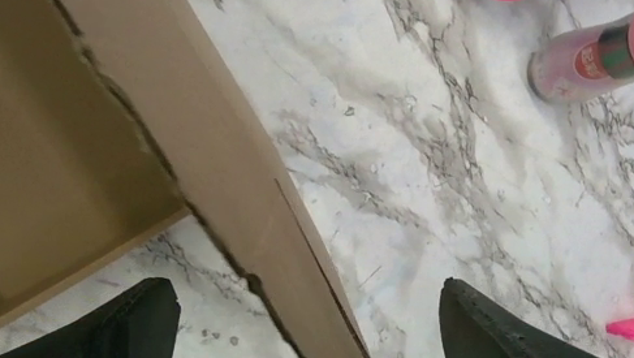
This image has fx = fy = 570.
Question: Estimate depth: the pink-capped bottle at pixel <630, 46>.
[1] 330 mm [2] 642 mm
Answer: 1

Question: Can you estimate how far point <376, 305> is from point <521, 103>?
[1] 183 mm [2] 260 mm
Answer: 1

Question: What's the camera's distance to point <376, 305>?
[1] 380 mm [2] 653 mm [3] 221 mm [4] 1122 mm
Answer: 1

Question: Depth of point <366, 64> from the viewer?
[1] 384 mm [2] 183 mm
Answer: 1

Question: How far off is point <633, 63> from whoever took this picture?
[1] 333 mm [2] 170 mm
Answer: 1

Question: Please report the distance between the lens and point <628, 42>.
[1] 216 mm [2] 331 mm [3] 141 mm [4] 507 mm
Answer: 2

